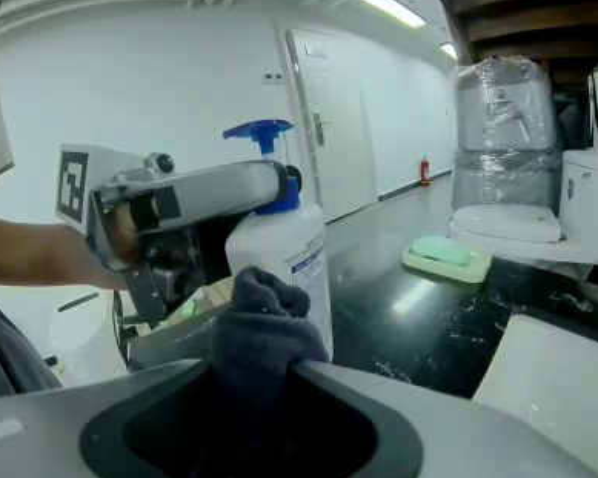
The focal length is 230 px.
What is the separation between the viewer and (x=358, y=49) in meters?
2.393

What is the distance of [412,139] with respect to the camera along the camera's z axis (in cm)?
326.9

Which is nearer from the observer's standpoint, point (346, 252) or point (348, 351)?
point (348, 351)

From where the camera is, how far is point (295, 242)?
0.129m

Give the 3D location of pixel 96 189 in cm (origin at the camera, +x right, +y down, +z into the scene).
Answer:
(-13.6, -3.5, 12.0)

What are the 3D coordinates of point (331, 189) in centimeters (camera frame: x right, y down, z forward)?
(34.5, -51.7, 244.0)

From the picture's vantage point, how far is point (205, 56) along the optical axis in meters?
1.474

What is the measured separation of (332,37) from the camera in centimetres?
214.5

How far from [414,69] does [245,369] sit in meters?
4.484

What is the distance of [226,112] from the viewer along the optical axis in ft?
5.502

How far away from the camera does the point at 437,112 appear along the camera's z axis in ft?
12.068

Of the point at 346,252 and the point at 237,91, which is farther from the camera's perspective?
the point at 237,91

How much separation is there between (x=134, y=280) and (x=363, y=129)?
2920mm

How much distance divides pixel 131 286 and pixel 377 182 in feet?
10.037

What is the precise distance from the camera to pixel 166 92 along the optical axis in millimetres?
1377

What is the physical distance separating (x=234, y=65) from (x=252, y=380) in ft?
7.288

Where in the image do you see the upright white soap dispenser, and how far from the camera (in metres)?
[289,245], 0.126 metres

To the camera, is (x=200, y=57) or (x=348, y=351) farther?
(x=200, y=57)

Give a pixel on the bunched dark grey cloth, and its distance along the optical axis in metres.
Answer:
(263, 317), 0.093 metres
